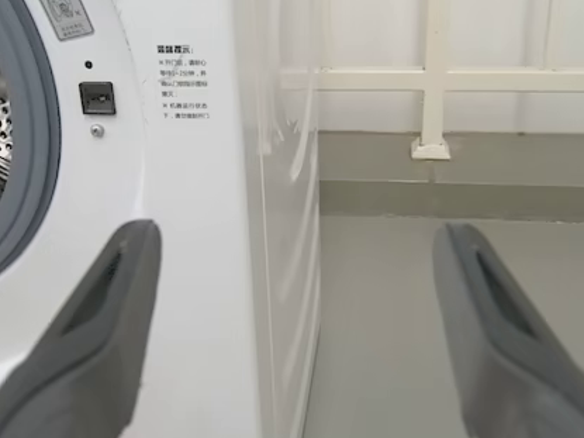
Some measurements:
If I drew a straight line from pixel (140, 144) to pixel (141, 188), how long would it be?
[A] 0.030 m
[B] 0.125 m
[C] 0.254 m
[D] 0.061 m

[A] 0.030 m

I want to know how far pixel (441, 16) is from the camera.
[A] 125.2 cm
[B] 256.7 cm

[A] 125.2 cm

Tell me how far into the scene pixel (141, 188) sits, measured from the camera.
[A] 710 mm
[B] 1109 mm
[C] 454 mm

[C] 454 mm

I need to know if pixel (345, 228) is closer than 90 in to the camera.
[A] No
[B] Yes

[B] Yes

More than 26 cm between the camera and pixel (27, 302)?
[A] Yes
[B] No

[A] Yes

